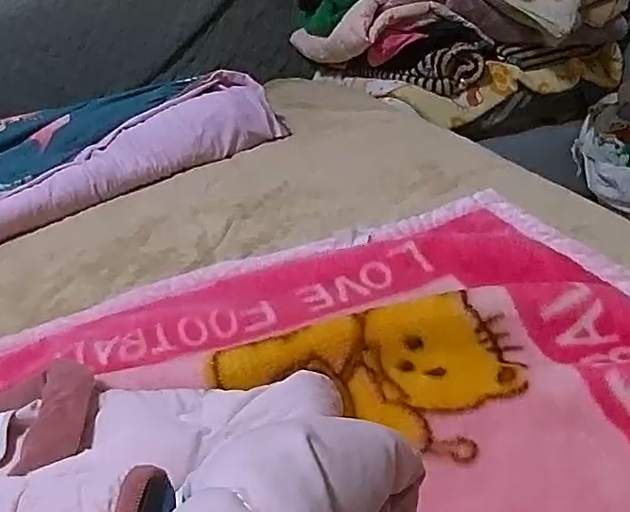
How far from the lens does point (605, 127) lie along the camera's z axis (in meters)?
1.34

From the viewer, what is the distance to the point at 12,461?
14.57 inches

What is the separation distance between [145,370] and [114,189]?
692 mm

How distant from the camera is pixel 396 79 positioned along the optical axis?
1.46 metres

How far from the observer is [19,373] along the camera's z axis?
20.43 inches

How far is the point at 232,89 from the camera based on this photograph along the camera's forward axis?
1.18 m

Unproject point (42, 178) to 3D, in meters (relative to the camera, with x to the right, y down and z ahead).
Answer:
(-0.539, -0.172, 1.071)

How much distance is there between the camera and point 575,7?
4.304 feet

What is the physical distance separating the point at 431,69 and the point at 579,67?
0.46 m

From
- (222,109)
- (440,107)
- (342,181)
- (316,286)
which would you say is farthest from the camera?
(440,107)

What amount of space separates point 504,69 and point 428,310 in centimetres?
120.8

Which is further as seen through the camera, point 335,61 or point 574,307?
point 335,61

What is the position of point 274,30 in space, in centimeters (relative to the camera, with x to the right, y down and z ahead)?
(-11.1, -74.8, 181.5)

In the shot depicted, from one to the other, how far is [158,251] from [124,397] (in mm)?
397

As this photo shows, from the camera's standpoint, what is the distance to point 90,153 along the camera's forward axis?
110.3 centimetres

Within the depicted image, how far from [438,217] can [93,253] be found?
1.692 feet

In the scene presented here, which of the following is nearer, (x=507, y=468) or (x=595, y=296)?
(x=507, y=468)

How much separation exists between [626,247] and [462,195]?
0.22 metres

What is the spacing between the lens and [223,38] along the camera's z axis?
1.77 meters

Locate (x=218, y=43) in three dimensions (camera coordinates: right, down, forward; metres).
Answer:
(-0.287, -0.697, 1.775)

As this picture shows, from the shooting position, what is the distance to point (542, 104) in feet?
4.81

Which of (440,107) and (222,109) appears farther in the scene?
(440,107)

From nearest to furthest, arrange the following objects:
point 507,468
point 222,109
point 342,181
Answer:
point 507,468 → point 342,181 → point 222,109
